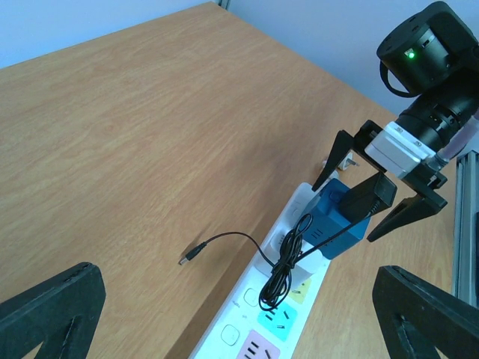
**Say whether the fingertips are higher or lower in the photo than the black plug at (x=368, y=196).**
Lower.

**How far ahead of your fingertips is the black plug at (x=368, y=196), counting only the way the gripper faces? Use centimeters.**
17.7 centimeters.

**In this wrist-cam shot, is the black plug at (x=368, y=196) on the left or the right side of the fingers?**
Right.

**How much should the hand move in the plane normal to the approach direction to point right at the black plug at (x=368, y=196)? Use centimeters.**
Right 12.4 centimeters, then down 6.8 centimeters.

